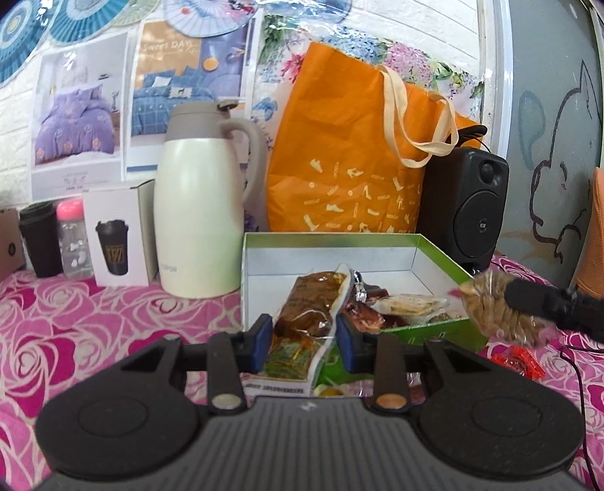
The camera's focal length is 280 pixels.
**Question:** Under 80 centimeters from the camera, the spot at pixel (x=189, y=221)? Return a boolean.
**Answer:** True

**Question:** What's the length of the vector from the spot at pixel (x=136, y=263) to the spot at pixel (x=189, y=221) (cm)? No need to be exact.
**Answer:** About 12 centimeters

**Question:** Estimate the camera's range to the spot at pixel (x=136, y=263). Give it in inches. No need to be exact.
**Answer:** About 14 inches

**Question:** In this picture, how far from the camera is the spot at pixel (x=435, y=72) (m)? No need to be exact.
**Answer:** About 0.42 meters

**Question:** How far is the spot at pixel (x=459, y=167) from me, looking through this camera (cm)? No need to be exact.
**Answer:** About 38 centimeters

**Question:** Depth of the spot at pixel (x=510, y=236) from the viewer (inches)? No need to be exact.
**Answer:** About 25 inches

